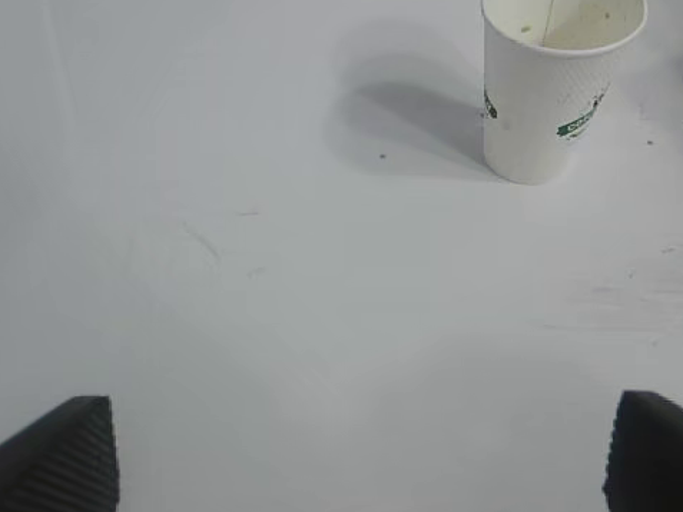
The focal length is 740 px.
Camera-to-point at (42, 302) range in m? Answer in JSON.
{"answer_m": 0.448}
The point at (109, 60) — depth in m? Answer in JSON.
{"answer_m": 0.575}
I want the one farther from the camera, the point at (287, 362) or the point at (383, 156). Answer in JSON.
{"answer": "point at (383, 156)"}
Depth reading at the point at (350, 166) in m? Answer in JSON.
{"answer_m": 0.507}
The point at (189, 279) is how far from the camera in m? Answer in JSON.
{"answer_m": 0.455}
How far does the camera sit from the point at (438, 47) in m? Answer in JSON.
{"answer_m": 0.576}
Find the distance between the point at (438, 47) and the point at (287, 362). (Unit: m) Answer in JSON.
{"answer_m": 0.292}
In the actual world, the point at (42, 302) is how far from the point at (383, 156) in m? Answer in JSON.
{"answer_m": 0.237}
